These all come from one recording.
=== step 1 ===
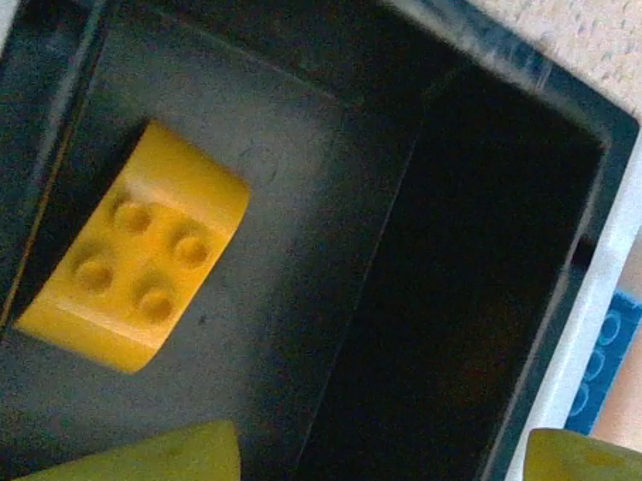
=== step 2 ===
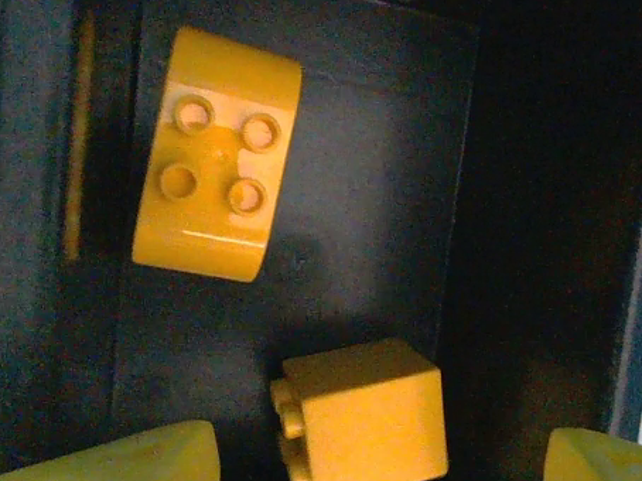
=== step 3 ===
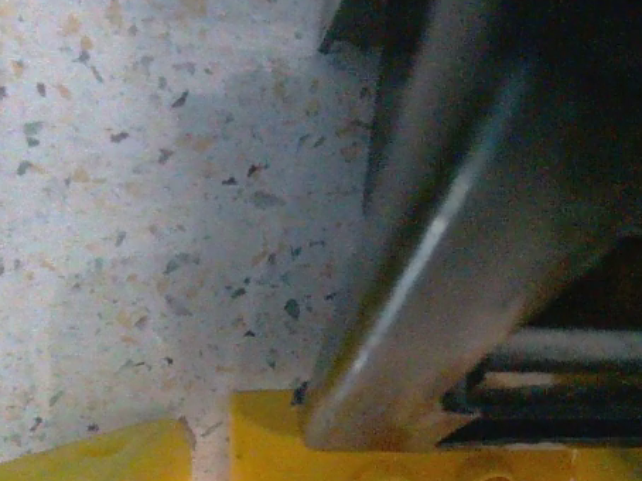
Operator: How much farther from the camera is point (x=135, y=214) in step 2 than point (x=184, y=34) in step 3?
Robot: 2.6 inches.
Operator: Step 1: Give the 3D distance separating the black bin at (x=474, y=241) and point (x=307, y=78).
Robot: 2.7 inches.
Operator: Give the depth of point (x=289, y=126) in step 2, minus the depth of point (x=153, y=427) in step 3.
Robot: 2.0 inches.
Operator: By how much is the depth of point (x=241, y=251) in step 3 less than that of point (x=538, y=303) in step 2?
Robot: 1.5 inches.
